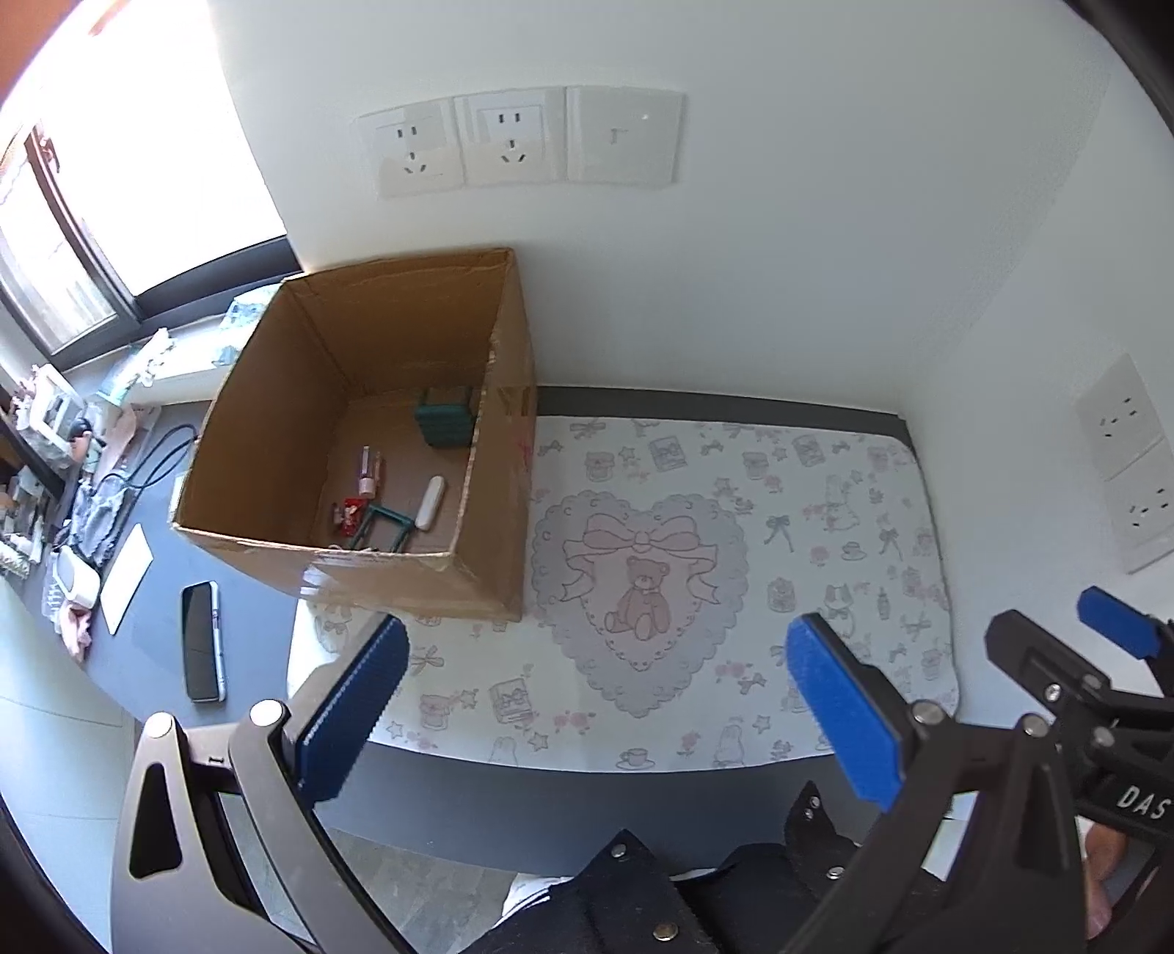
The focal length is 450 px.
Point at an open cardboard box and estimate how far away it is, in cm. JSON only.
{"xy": [483, 557], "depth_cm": 30.2}
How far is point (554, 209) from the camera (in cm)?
33.4
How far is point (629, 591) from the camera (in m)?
0.448
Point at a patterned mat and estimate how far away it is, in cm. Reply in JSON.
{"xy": [866, 529], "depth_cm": 47.5}
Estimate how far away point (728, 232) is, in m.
0.346
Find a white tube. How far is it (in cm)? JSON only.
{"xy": [430, 501], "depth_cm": 47.0}
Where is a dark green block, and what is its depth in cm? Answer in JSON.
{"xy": [444, 424], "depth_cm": 47.3}
